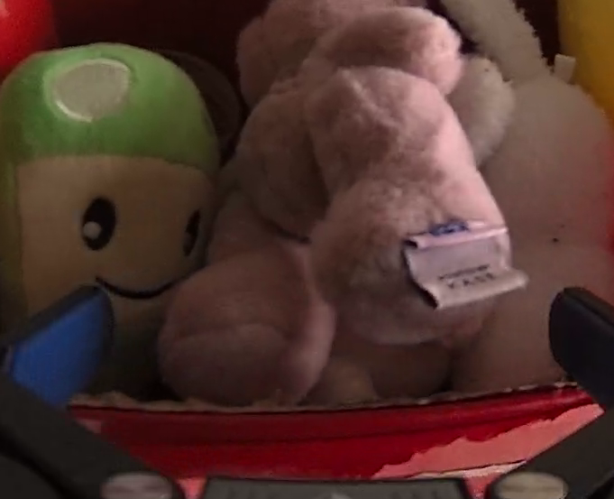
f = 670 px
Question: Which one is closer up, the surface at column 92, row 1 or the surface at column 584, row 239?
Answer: surface at column 584, row 239

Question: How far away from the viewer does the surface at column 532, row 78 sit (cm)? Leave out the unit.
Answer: 20.4

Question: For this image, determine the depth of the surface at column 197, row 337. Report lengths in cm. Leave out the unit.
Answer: 14.7

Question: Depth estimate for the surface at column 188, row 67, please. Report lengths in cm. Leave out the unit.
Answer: 27.0

